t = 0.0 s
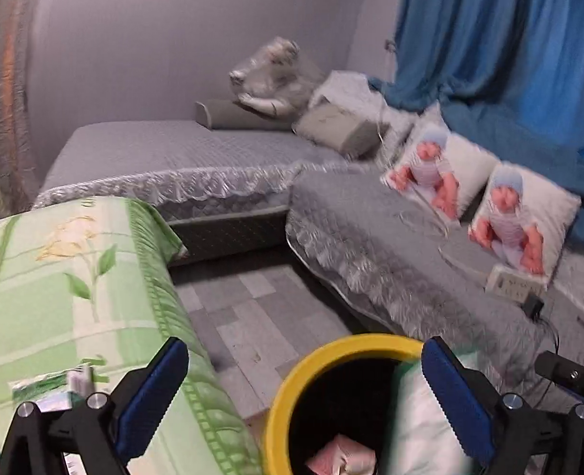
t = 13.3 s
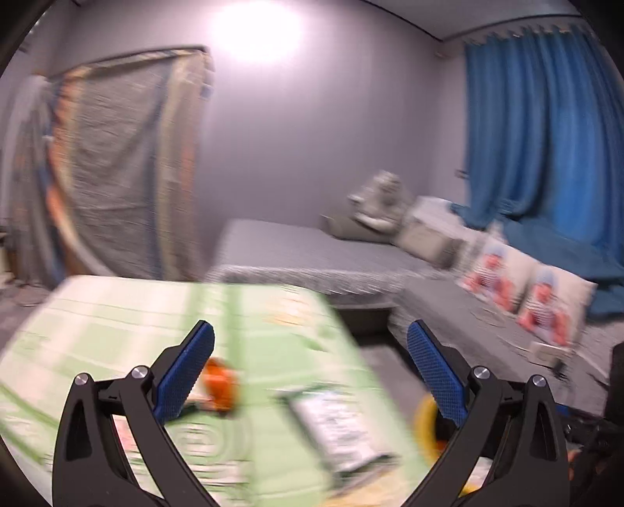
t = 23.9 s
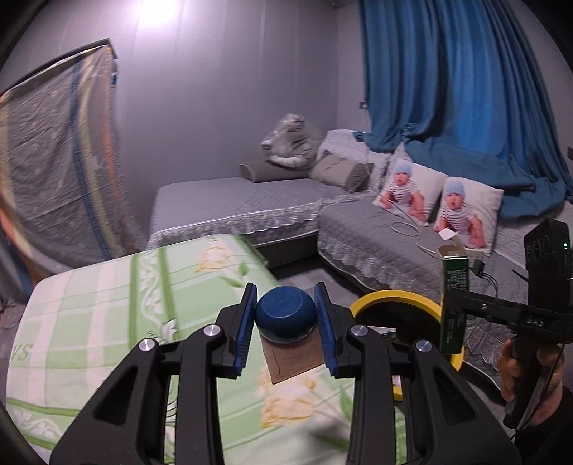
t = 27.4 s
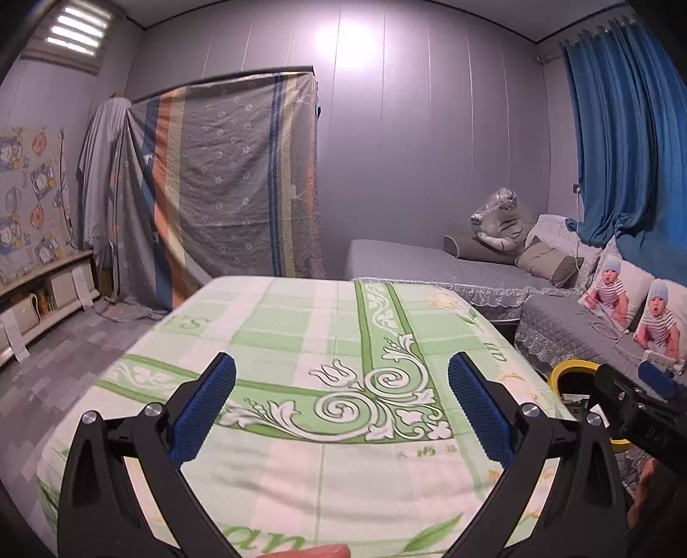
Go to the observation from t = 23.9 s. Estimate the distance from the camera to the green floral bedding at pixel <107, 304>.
I'd estimate 34 cm.
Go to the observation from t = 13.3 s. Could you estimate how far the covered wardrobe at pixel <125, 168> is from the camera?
Depth: 103 cm.
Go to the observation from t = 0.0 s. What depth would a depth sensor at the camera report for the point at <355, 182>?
Approximately 115 cm.
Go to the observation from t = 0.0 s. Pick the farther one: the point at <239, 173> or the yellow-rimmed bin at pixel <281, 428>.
My answer is the point at <239, 173>.
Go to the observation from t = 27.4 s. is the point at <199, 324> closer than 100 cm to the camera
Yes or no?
yes
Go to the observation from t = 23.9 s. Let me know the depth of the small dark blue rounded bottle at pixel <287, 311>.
Somewhere near 9 cm.
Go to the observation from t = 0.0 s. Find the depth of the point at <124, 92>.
Close to 139 cm.
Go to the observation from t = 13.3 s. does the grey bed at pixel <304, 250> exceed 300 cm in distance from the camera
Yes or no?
no
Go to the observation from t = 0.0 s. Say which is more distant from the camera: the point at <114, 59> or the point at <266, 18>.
The point at <266, 18> sits farther back.
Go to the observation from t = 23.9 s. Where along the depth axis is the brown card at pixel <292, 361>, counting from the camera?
The brown card at pixel <292, 361> sits about 11 cm away.
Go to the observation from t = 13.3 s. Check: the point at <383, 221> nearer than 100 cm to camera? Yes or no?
no
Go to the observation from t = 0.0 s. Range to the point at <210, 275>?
About 118 cm.
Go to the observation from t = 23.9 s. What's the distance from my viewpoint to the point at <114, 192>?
That's 106 cm.
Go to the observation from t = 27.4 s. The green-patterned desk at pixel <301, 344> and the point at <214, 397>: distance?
About 36 cm, straight-line.
